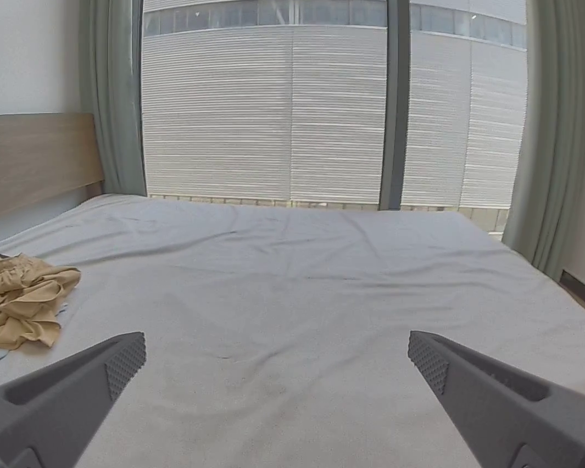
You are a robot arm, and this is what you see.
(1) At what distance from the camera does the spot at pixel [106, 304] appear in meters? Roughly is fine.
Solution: ~0.6 meters
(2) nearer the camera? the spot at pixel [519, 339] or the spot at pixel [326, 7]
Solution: the spot at pixel [519, 339]
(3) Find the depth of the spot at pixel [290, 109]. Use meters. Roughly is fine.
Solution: ~1.4 meters
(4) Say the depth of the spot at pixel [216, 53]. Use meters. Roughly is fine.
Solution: ~1.3 meters
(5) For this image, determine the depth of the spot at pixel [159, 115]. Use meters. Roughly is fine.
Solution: ~1.4 meters
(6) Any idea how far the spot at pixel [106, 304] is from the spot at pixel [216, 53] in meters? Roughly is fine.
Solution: ~1.3 meters
